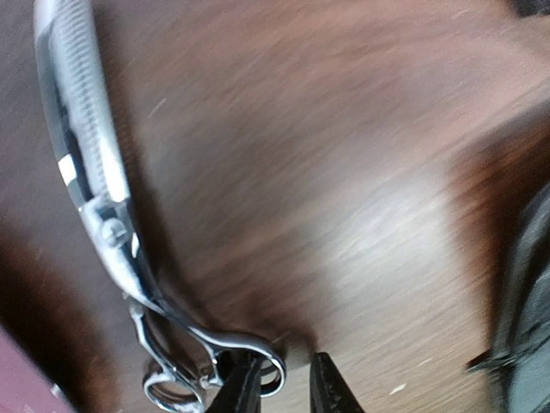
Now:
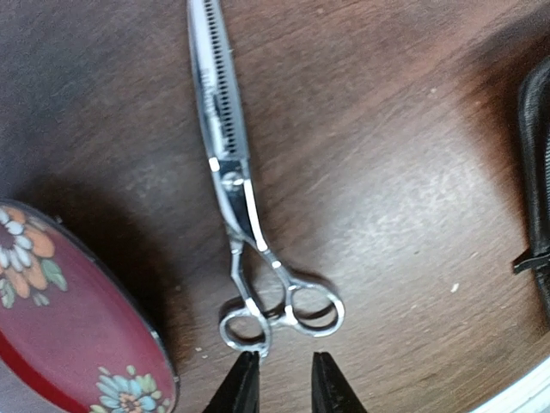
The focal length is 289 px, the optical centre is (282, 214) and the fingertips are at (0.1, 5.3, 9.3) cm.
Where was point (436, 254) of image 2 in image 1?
[386, 360]
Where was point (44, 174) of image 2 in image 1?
out of view
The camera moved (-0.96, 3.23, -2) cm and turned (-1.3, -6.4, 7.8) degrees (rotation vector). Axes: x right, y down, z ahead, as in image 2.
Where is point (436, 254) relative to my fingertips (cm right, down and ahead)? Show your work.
Match in image 1: (386, 360)
Lens distortion: too large to triangulate
Depth by eye ≈ 11.8 cm
Right of the camera ≈ 7.0 cm
Down from the camera ≈ 1.8 cm
From the fingertips = (right, down, depth) − fingertips = (7.0, 1.8, 11.8) − (0.1, 5.3, 9.3) = (6.9, -3.5, 2.5) cm
Between the fingers? no
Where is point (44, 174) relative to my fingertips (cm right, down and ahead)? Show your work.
Match in image 1: out of view, so can't triangulate
Depth by eye ≈ 10.2 cm
Right of the camera ≈ -11.0 cm
Down from the camera ≈ -1.9 cm
From the fingertips = (right, down, depth) − fingertips = (-11.0, -1.9, 10.2) − (0.1, 5.3, 9.3) = (-11.1, -7.2, 0.9) cm
Between the fingers? no
